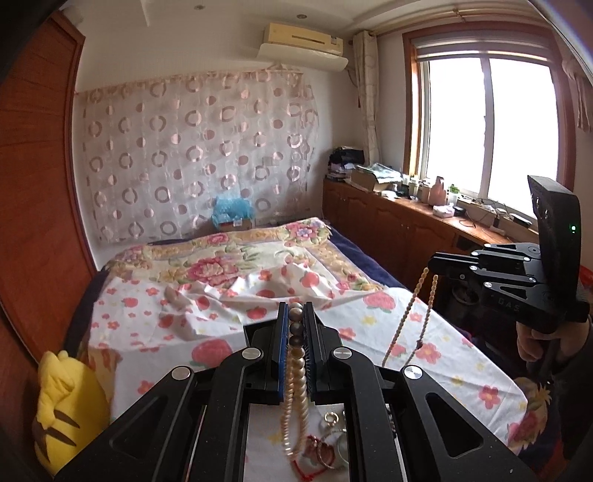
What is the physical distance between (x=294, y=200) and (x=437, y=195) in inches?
53.27

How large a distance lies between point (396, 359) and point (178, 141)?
2039mm

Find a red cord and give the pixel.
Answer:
(304, 476)

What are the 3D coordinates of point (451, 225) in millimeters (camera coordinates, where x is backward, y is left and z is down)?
(-1143, -937, -159)

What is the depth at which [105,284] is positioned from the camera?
2.622 ft

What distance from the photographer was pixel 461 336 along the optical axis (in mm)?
376

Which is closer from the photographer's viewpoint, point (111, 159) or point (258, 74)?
point (111, 159)

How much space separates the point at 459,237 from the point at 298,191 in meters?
1.555

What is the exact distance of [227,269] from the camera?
111.6 centimetres

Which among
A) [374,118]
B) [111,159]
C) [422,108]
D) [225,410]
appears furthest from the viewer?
[374,118]

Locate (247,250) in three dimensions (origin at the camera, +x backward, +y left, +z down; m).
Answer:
(-1.286, 0.277, -0.009)

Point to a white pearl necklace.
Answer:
(294, 392)

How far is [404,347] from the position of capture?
1.227 feet

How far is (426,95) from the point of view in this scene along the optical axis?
4.684 ft

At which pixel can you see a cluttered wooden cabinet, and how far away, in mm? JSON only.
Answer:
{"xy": [407, 218], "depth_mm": 1452}

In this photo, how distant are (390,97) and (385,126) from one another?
31.8 centimetres

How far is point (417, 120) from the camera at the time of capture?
158.0 centimetres

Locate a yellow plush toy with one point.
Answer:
(66, 404)

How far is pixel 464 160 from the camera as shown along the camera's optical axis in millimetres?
1371

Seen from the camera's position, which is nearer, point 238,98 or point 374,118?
point 238,98

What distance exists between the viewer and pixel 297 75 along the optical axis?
5.569ft
